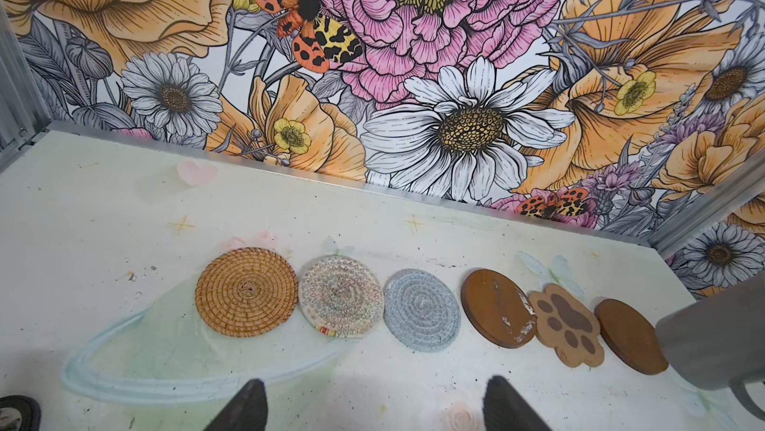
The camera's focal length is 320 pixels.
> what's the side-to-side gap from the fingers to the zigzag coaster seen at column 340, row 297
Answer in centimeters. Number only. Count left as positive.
4.1
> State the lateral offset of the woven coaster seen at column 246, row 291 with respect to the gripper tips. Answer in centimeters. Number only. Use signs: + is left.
14.4
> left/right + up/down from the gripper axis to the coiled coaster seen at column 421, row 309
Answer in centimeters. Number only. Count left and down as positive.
(-5.9, 19.4)
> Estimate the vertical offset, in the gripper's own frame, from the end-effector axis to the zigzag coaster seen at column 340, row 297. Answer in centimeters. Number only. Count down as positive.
16.6
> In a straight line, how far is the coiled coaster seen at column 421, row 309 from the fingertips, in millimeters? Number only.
324
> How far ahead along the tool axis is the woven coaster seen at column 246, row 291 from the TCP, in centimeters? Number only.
22.4
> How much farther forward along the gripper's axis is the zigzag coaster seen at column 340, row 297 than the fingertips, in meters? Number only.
0.243
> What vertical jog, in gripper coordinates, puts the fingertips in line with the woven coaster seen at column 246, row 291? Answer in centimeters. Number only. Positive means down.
14.2
